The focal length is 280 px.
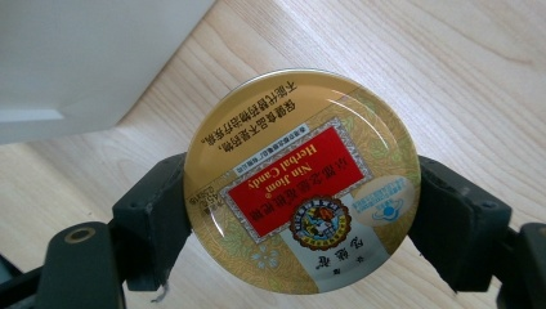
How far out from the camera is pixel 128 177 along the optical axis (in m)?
0.197

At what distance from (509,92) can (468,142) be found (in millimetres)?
37

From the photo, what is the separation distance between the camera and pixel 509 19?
0.532 ft

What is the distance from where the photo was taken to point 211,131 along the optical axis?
0.077 metres

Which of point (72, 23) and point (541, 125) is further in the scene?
point (541, 125)

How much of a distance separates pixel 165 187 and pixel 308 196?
3.8 cm

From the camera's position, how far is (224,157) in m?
0.078

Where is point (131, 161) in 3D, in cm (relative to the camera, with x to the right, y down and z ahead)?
(-9.8, 0.5, 19.5)

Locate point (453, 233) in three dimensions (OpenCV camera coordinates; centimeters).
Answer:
(4.6, 2.0, 7.1)

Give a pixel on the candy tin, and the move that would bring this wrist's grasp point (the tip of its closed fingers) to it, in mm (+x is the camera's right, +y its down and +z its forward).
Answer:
[303,184], offset (0, 2, -35)

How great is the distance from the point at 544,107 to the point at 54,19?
24.8cm

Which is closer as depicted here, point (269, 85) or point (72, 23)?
point (269, 85)

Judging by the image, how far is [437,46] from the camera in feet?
0.549

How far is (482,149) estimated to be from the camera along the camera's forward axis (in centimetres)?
17.5

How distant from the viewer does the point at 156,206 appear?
0.067 meters

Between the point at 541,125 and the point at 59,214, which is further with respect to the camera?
the point at 59,214

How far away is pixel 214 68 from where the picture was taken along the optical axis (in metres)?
0.180
